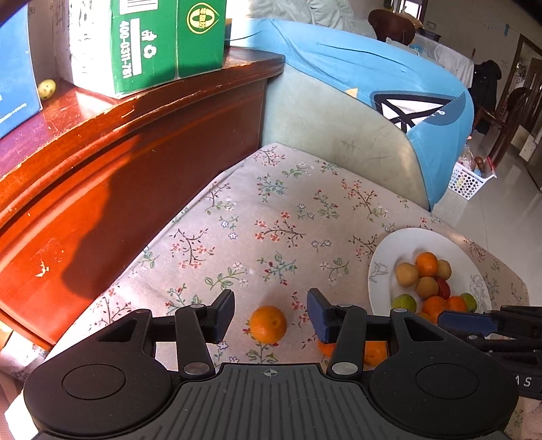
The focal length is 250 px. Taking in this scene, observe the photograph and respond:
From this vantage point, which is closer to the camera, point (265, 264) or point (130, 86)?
point (130, 86)

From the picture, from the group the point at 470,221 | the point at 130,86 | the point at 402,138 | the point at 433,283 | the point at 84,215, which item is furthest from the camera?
the point at 470,221

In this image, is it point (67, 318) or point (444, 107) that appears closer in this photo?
point (67, 318)

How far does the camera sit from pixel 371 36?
1192 millimetres

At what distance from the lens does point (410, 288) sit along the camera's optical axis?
0.27 metres

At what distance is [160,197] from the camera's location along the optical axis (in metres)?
0.27

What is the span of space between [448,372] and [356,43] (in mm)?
374

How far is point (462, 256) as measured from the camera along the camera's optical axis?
0.29m

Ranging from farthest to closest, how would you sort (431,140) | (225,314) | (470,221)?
1. (470,221)
2. (431,140)
3. (225,314)

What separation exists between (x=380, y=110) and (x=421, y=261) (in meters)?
0.21

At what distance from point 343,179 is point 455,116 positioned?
0.663 ft

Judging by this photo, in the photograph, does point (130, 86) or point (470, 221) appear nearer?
point (130, 86)

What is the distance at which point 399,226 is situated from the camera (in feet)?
1.09

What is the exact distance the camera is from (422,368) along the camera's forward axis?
0.05m

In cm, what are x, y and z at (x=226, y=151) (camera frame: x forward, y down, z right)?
(34.8, -11.9, -6.6)

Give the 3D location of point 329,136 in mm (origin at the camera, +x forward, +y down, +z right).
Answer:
(376, -156, 92)

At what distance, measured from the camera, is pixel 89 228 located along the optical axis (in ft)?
0.63

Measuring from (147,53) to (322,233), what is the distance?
10.69 inches

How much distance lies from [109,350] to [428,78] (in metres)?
0.40

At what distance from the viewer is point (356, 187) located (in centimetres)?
36.8

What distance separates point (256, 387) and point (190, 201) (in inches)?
12.12

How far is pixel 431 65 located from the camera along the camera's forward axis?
23.5 cm

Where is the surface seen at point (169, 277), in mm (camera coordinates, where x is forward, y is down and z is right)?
(253, 46, -109)
